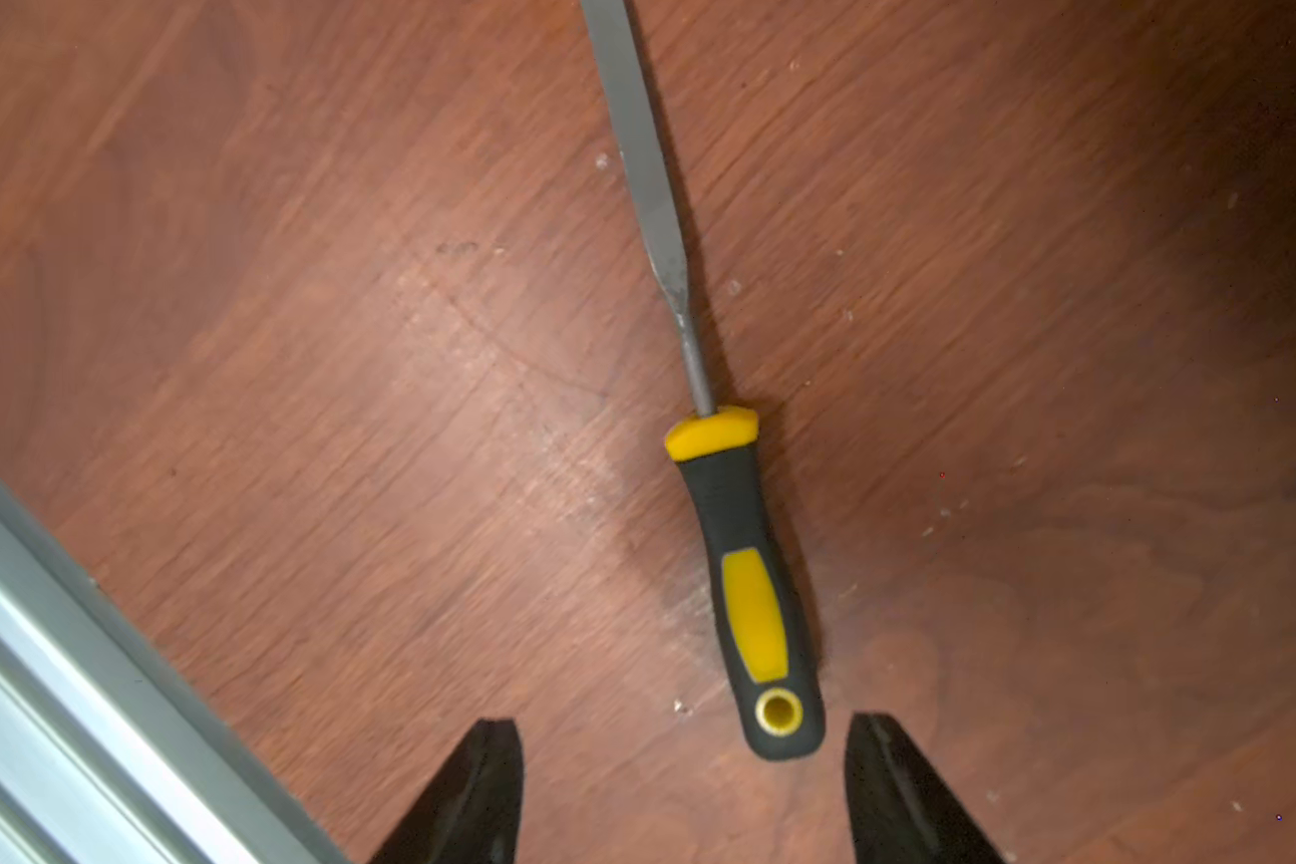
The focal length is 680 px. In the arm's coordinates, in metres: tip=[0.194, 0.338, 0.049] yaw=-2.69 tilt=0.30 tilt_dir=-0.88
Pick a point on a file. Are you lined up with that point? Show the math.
File: pixel (737, 557)
Going straight down, the gripper lands at: (711, 635)
Error right in the image ≈ 0.005 m
Error up in the image ≈ 0.014 m
Image right, in the arm's axes = (cos(yaw), sin(yaw)) = (cos(-2.69), sin(-2.69)) = (-0.900, -0.436)
Image up, in the arm's axes = (-sin(yaw), cos(yaw)) = (0.436, -0.900)
Move = error right × image right + error up × image up = 0.005 × (-0.900, -0.436) + 0.014 × (0.436, -0.900) = (0.002, -0.015) m
Target = tip + move = (0.194, 0.338) + (0.002, -0.015) = (0.196, 0.323) m
Distance to move = √(0.002² + (-0.015)²) = 0.015 m
Lined up (within 0.02 m)? 0.015 < 0.02, so yes
